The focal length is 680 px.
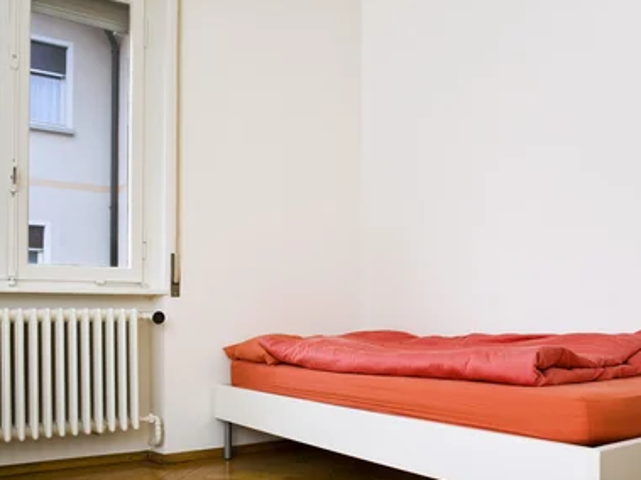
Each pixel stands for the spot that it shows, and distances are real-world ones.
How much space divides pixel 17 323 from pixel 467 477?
177 cm

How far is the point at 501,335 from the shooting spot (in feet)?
8.43

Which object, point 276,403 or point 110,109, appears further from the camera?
point 110,109

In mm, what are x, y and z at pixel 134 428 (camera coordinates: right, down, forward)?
(-804, 815, 2859)

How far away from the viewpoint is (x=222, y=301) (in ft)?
10.2

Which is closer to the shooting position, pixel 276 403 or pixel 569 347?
pixel 569 347

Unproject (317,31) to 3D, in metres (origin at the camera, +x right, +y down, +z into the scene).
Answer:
(-0.02, -1.07, 3.57)

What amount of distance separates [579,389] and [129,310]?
187 centimetres

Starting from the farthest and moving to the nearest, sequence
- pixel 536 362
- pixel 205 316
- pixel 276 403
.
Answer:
1. pixel 205 316
2. pixel 276 403
3. pixel 536 362

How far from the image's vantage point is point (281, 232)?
3338 mm

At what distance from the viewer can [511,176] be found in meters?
2.88

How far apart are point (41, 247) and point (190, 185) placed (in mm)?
693

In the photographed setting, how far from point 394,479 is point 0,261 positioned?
180 centimetres

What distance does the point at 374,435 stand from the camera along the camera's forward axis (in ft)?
6.79

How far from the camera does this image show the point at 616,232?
2466 millimetres

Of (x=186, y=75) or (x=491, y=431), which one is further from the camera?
(x=186, y=75)

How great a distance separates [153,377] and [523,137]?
6.25ft

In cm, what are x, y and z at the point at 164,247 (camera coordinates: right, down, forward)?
(-69, 4, 299)

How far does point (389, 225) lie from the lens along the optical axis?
3477 millimetres

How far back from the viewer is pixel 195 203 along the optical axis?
307cm

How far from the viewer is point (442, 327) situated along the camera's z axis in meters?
3.13

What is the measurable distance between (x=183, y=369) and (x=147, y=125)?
43.6 inches

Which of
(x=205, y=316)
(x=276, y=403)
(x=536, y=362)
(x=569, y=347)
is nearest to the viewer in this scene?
(x=536, y=362)
